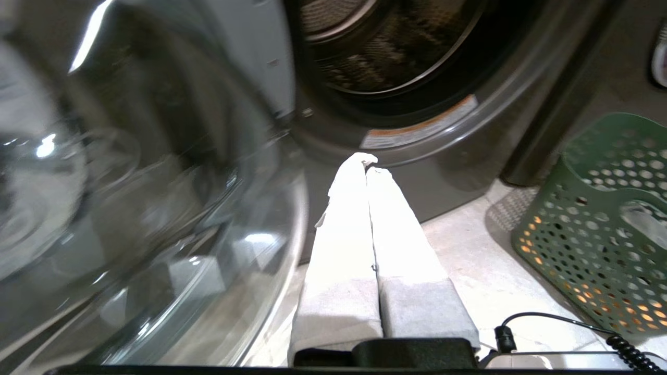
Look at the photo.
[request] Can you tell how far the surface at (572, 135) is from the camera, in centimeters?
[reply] About 82.7 cm
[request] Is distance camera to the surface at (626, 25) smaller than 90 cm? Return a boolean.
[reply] True
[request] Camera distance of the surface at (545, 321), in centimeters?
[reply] About 76.3 cm
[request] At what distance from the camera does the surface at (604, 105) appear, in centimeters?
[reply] About 76.5 cm
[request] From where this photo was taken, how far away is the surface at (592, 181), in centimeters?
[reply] About 84.5 cm
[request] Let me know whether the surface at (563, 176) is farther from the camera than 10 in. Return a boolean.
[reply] True
